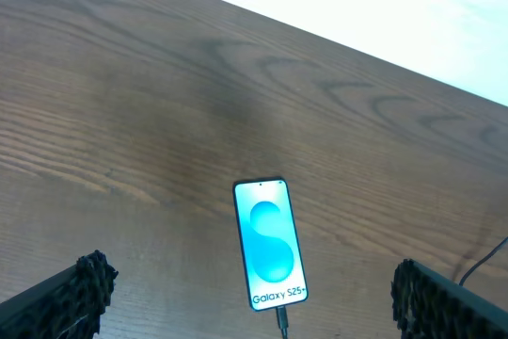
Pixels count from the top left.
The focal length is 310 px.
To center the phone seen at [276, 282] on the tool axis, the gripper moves 29 millimetres to the right and 217 millimetres down.
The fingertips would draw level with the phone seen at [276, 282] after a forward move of 206 millimetres.
